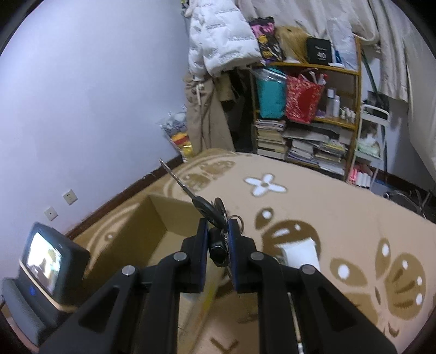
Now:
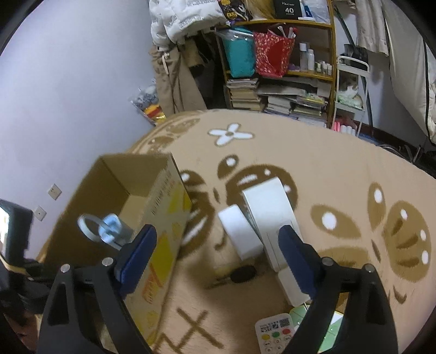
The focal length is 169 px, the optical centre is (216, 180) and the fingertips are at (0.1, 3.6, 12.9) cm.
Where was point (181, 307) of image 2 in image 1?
[214, 337]
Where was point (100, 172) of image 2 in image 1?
[145, 209]
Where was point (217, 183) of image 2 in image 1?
[254, 233]
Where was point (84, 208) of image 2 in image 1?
[125, 242]
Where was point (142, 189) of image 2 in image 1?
[180, 228]
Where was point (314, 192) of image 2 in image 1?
[334, 246]
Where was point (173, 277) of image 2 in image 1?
[210, 312]
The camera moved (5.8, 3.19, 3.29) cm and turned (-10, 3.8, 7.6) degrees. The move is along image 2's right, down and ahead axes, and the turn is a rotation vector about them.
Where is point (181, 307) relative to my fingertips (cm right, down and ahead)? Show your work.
Match in image 1: (214, 337)
Lens distortion: too large to triangulate
Estimated depth ≈ 16.6 cm
Right of the camera ≈ -4.5 cm
Down from the camera ≈ 16.0 cm
Offset = (right, down, depth) - fingertips = (-4.5, 16.0, 16.6) - (0.1, 3.6, 12.9) = (-4.6, 12.4, 3.7) cm
Would closing now pinch that exact spot? no
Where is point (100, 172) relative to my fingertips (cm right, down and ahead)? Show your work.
Match in image 1: (145, 209)
Lens distortion: too large to triangulate
Estimated depth ≈ 22.4 cm
Right of the camera ≈ -18.7 cm
Down from the camera ≈ -1.4 cm
Offset = (right, down, depth) - fingertips = (-18.7, -1.4, 22.4) - (0.1, 3.6, 12.9) = (-18.8, -5.0, 9.5) cm
Would closing now pinch that exact spot? no
